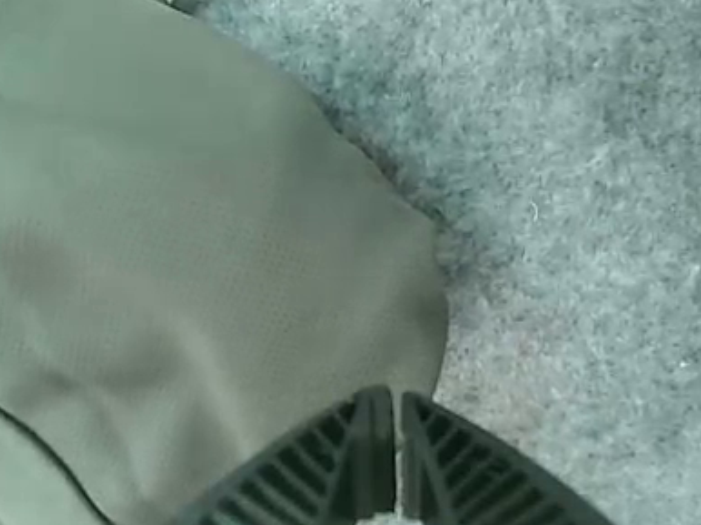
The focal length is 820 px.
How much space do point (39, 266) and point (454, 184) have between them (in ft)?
0.338

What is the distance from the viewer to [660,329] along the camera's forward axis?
22.1 centimetres

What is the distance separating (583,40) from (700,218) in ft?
0.185

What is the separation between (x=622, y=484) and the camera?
0.748 ft

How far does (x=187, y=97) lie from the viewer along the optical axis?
18.5cm

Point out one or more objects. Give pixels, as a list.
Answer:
- olive shirt [135, 242]

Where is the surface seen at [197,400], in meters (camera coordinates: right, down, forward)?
(-0.035, 0.032, 0.193)

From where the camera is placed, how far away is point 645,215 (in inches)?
8.52

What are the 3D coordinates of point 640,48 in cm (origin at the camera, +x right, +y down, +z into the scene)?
(7.4, -5.5, 20.7)

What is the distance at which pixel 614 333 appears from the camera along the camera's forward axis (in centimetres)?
22.3

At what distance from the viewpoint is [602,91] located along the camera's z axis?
211 millimetres

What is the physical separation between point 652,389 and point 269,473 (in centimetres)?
14.7

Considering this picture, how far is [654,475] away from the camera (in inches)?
8.84

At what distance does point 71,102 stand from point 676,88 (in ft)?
0.477

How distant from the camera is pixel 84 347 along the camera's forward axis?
7.37 inches
